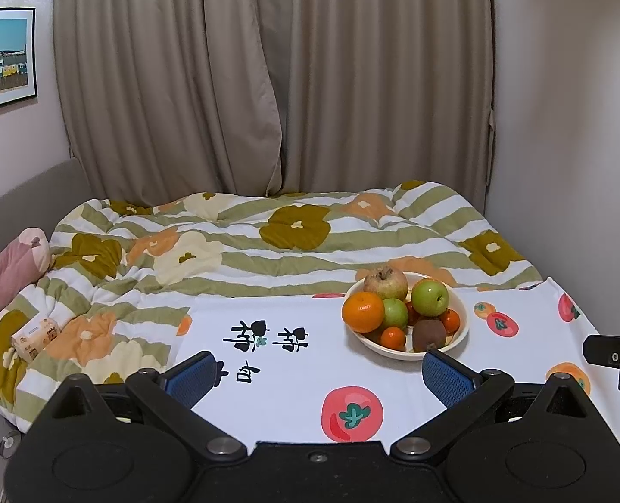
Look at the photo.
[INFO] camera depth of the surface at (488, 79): 119.6 centimeters
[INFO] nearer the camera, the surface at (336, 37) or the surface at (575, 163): the surface at (575, 163)
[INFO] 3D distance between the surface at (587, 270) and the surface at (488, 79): 97.7 centimeters
